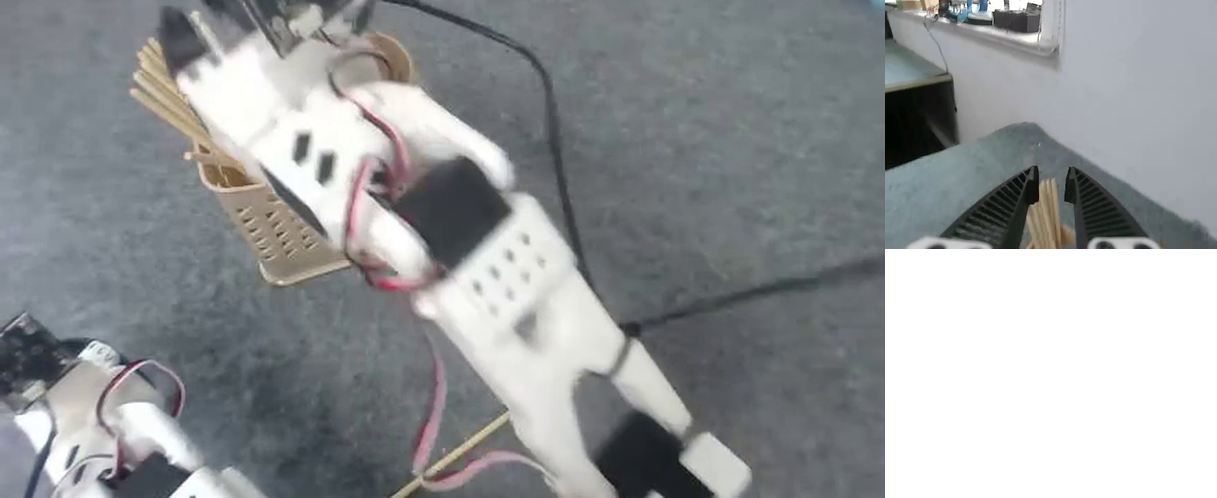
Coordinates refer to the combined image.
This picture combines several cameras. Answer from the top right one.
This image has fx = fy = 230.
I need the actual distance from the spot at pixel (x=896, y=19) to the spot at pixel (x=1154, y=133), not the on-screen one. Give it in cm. Just about 164.7 cm.
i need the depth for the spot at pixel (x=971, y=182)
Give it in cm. Close to 50.0 cm.
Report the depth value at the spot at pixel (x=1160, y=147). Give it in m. I'd estimate 0.429 m.
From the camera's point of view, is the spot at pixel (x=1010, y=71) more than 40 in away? no
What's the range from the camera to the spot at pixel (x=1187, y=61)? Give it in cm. Close to 35.2 cm.
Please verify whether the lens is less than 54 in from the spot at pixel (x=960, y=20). yes
